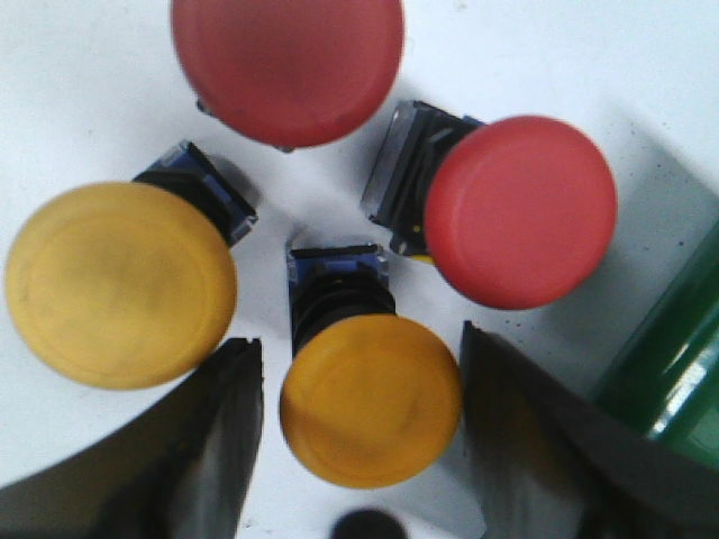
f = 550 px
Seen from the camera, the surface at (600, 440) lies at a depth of 76 millimeters.
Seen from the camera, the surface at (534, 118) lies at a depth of 103 millimeters.
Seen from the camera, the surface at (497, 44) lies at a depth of 172 millimeters.
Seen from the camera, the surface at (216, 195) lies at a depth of 138 millimeters.
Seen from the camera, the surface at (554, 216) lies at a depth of 105 millimeters.
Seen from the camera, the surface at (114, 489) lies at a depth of 64 millimeters.
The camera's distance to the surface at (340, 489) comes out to 201 millimeters.
